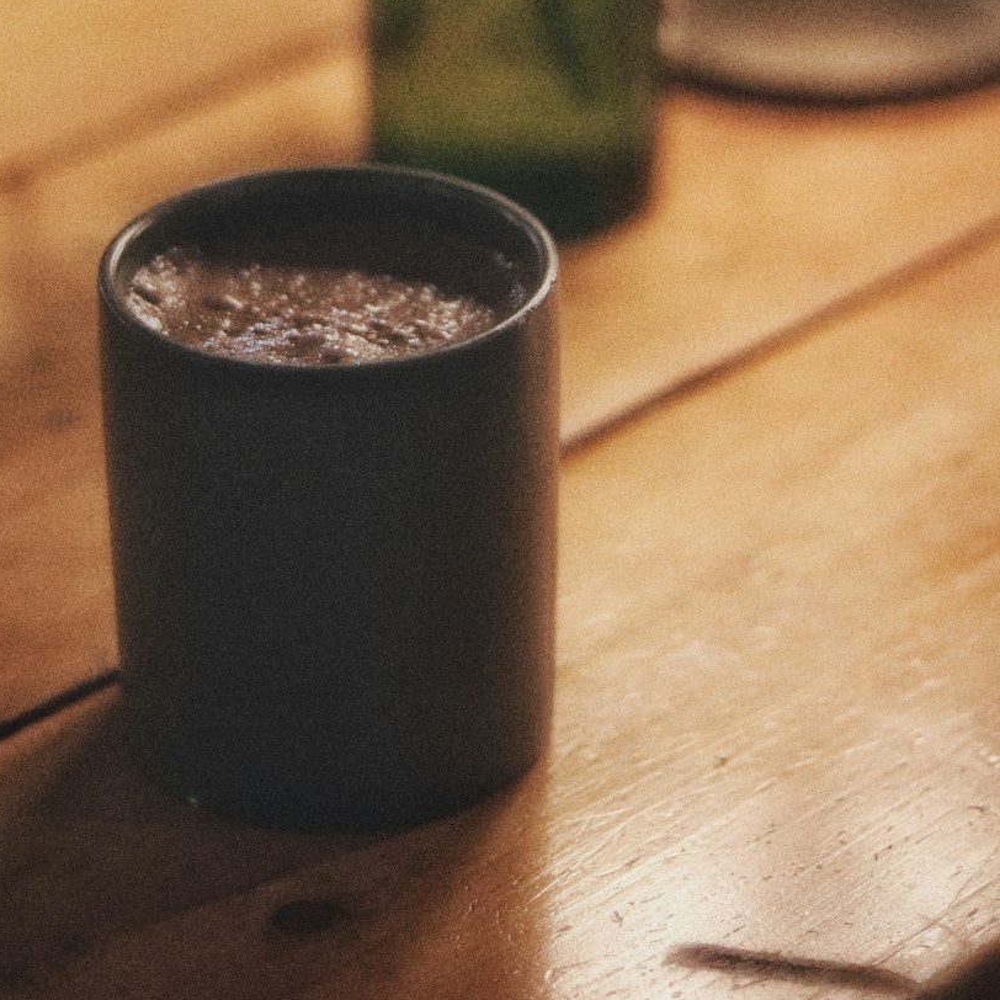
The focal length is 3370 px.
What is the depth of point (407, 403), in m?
0.564
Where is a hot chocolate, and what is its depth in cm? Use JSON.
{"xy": [325, 296], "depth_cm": 60.5}
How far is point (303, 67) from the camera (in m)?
0.904
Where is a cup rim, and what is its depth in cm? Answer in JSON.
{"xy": [341, 179], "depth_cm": 62.8}
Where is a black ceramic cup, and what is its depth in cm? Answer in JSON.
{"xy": [338, 521], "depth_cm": 57.0}
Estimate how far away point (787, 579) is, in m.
0.668
